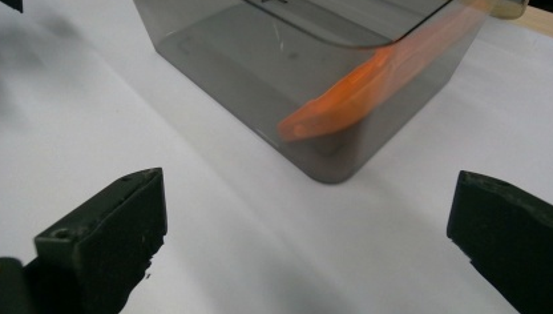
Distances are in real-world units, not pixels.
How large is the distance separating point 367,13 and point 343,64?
8.31 inches

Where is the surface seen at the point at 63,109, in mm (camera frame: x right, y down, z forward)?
(-171, -38, 230)

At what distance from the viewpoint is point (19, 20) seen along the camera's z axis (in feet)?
1.024

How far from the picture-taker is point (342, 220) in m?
0.170

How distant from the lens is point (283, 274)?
153 millimetres

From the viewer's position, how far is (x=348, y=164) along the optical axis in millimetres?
177

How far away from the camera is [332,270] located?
154 mm

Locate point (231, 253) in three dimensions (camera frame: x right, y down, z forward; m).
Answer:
(-0.025, 0.053, 0.161)

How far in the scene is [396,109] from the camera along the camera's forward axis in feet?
0.569

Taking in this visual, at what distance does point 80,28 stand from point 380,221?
13.43 inches

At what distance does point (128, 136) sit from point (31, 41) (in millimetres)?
187

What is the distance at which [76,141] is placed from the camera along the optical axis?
0.210 meters

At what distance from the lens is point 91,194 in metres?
0.184

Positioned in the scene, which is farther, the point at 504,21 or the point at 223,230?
the point at 504,21

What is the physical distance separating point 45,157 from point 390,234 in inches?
9.25

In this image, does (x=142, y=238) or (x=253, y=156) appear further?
(x=253, y=156)

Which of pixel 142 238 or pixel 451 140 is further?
pixel 451 140

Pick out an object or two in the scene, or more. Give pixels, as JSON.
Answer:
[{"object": "box", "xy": [227, 56]}]
